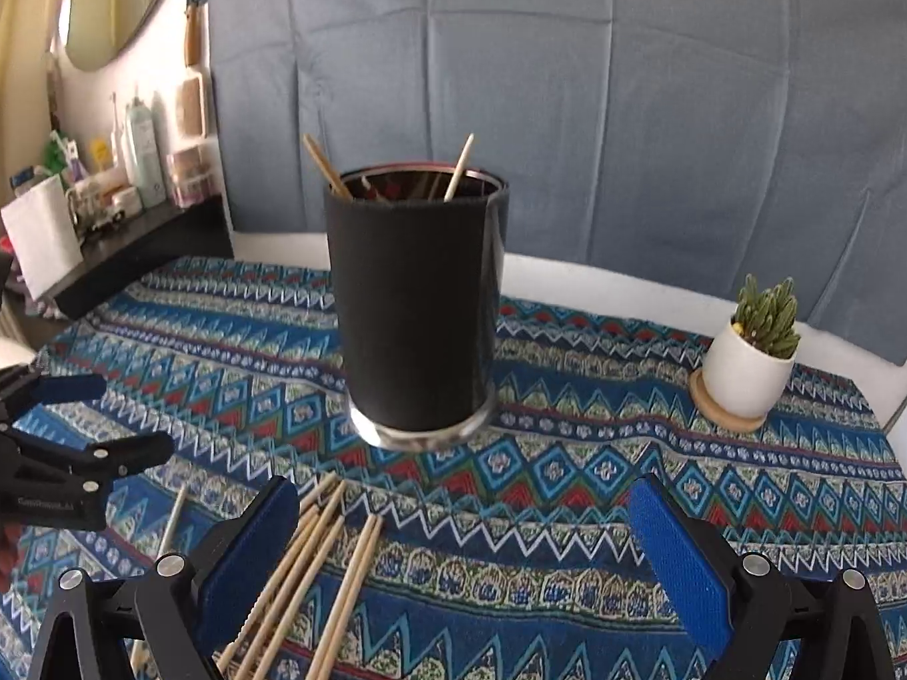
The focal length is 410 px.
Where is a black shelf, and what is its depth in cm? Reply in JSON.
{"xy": [146, 247], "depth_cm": 46.0}
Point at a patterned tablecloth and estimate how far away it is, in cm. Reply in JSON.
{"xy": [726, 521], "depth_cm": 21.8}
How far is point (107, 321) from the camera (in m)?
0.386
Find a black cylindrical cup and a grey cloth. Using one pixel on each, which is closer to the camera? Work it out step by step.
Black cylindrical cup: pixel (416, 307), depth ≈ 21.1 cm
Grey cloth: pixel (593, 87), depth ≈ 34.9 cm
Compare the depths: 21.1 < 34.9
Closer to the camera: black cylindrical cup
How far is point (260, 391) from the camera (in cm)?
30.8
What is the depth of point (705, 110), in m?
0.319
